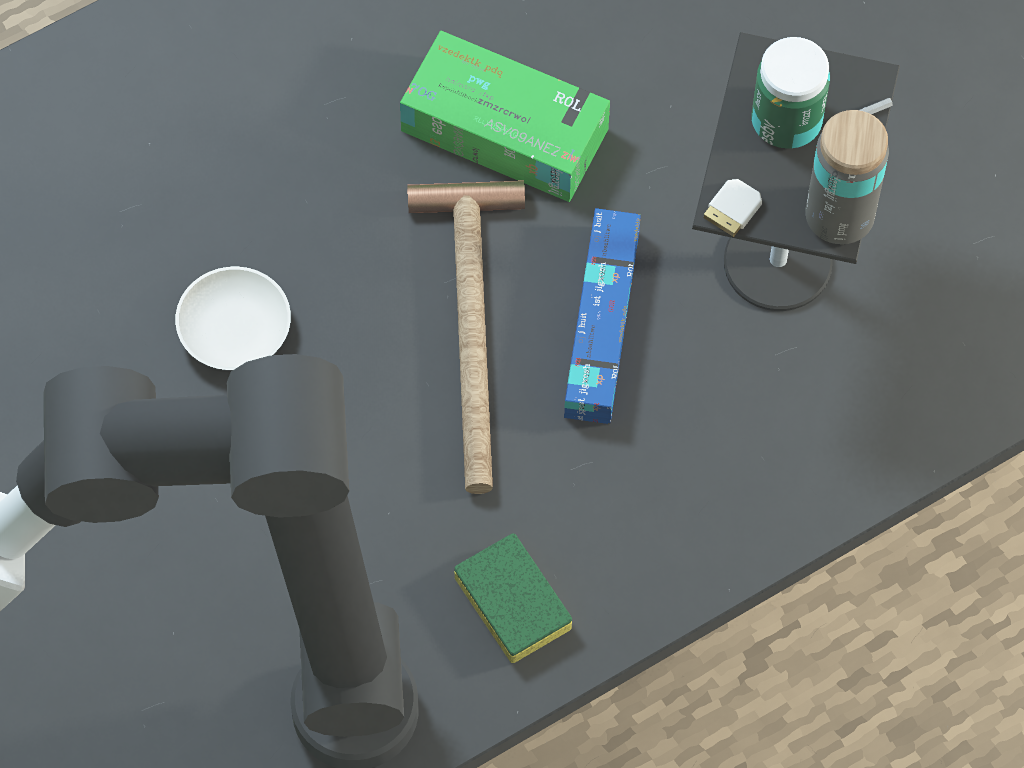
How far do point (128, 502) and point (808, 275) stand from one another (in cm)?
87.2

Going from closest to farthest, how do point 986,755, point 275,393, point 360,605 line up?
point 275,393
point 360,605
point 986,755

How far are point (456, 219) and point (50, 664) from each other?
567 mm

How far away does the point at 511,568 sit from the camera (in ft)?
10.341

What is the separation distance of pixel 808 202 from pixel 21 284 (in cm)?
76.3

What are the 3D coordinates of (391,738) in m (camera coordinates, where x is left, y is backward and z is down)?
(0.105, -3.073, 0.310)

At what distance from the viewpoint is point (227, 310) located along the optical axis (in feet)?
10.770

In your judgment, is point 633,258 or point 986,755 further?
point 986,755

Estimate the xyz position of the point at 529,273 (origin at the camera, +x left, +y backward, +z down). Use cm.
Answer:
(-1.6, -330.6, -10.4)

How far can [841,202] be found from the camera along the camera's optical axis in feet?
9.796

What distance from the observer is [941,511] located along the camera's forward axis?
4014 millimetres

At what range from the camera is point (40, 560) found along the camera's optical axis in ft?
10.431

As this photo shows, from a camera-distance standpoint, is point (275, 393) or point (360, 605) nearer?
point (275, 393)

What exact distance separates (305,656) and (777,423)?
521mm

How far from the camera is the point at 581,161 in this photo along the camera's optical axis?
3310 mm

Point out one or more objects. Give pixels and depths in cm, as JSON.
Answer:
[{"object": "box", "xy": [504, 115], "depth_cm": 331.2}]

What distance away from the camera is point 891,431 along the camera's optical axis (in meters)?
3.240

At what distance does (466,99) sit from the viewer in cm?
331.9
